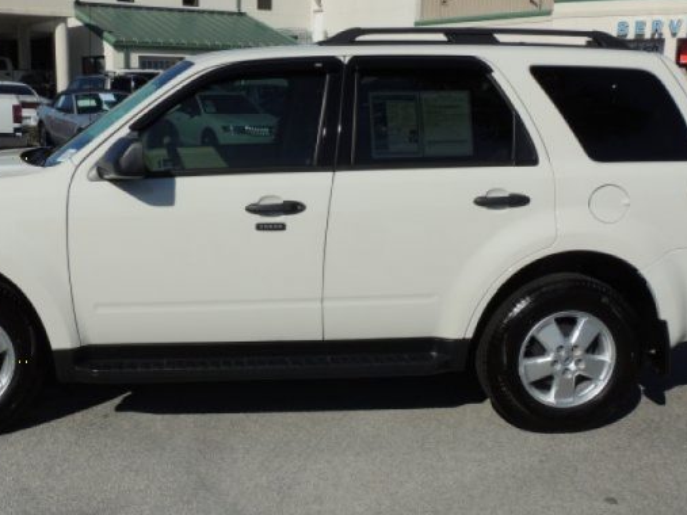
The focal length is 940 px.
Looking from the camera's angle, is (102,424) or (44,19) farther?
(44,19)

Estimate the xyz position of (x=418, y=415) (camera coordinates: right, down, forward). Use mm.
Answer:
(398, 848, 5059)

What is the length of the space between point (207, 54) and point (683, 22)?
35468 mm

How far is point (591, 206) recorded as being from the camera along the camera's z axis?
4.73m

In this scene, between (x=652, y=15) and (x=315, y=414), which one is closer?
(x=315, y=414)

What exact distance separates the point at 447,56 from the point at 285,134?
2.98ft

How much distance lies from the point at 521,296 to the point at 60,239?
88.5 inches

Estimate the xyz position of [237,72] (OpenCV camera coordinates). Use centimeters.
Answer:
(-51, -90, 458)

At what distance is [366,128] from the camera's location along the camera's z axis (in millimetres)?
4606

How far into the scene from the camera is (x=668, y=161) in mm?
4834

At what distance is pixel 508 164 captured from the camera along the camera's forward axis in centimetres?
468

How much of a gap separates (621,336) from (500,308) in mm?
628

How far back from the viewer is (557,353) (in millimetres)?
4795

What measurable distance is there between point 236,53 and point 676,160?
227 cm

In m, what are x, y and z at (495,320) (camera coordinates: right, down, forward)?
(0.75, 0.32, 4.74)

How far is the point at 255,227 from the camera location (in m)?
4.42

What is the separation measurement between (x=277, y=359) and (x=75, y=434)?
1.09 metres

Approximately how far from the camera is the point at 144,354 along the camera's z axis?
178 inches

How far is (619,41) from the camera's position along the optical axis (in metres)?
5.18

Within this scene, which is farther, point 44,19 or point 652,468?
point 44,19

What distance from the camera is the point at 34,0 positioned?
41.5 m
